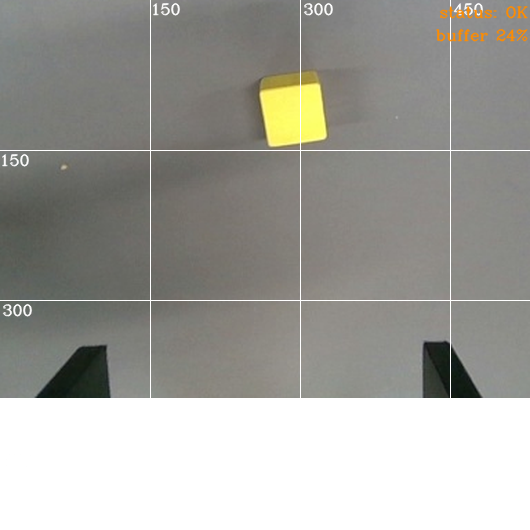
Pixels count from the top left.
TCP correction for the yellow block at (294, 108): Right by 0.008 m, up by 0.068 m.
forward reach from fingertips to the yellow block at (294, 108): 0.285 m.
